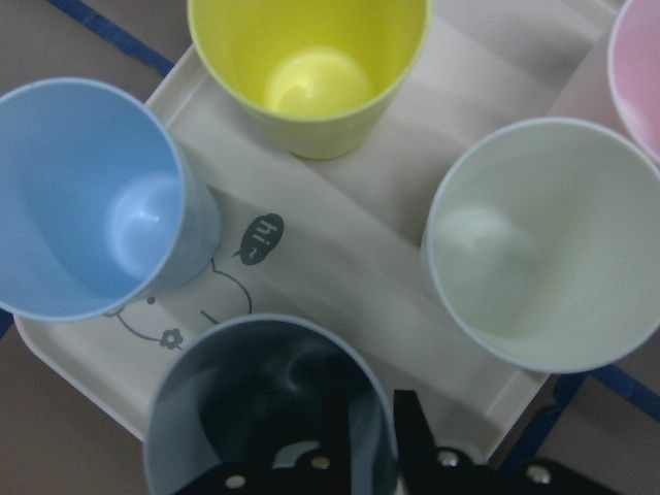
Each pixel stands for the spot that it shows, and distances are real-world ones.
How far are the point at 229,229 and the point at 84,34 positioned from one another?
12.3 cm

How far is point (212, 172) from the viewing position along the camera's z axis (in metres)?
0.228

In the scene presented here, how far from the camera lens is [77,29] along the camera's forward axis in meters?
0.237

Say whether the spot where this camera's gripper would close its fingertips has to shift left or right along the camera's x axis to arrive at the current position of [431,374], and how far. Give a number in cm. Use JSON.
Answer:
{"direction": "right", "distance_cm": 3.2}

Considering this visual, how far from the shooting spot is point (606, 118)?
5.93 inches

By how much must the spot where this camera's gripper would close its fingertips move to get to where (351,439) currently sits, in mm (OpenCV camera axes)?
(-6, 12, 15)

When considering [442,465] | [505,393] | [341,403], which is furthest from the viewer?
[505,393]

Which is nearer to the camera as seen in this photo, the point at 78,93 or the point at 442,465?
the point at 442,465

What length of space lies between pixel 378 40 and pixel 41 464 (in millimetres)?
242

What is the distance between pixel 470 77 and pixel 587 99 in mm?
77

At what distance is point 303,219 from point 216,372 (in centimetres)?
8.9

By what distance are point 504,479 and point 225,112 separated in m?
0.191

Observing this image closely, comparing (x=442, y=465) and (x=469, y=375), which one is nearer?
(x=442, y=465)

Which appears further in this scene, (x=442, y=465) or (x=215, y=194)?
(x=215, y=194)

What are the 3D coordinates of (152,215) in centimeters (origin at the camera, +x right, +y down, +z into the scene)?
(-8.4, -1.6, 22.4)

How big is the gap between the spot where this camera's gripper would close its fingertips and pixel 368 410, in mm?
7

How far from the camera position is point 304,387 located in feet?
0.676

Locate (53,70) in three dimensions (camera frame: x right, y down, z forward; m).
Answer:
(-0.138, -0.088, 0.236)

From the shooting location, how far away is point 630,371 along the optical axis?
0.719 feet

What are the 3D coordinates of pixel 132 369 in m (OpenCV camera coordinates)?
(-0.094, 0.056, 0.223)

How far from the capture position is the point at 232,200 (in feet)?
0.747

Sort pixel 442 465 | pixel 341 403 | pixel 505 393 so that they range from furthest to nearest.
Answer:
pixel 505 393, pixel 341 403, pixel 442 465

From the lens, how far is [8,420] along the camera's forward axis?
221 mm

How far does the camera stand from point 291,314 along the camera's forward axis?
0.223 metres

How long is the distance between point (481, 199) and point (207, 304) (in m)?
0.133

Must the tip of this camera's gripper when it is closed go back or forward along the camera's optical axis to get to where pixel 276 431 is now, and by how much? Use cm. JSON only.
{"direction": "forward", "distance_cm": 4.5}

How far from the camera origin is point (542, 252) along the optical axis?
8.06 inches
